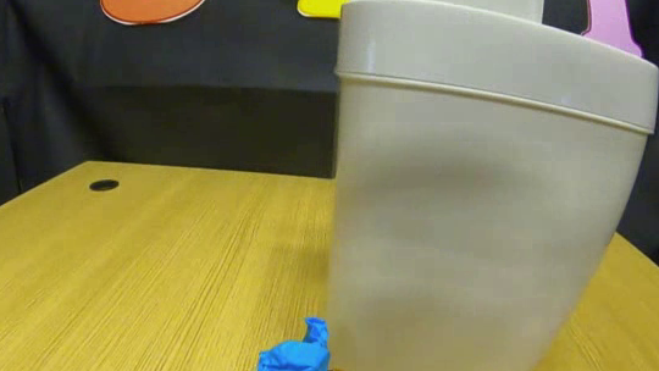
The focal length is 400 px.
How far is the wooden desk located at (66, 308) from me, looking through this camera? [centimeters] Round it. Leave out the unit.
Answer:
29
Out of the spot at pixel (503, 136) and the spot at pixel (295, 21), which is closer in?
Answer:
spot at pixel (503, 136)
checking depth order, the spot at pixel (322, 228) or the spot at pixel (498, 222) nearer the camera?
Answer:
spot at pixel (498, 222)
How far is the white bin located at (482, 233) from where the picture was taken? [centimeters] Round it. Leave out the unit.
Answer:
18
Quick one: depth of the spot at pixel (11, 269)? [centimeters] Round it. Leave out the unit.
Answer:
32
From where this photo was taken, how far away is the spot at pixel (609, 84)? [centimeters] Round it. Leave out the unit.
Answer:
15
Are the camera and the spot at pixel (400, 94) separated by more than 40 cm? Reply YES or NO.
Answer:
NO
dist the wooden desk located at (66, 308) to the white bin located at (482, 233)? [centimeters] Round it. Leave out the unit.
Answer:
35
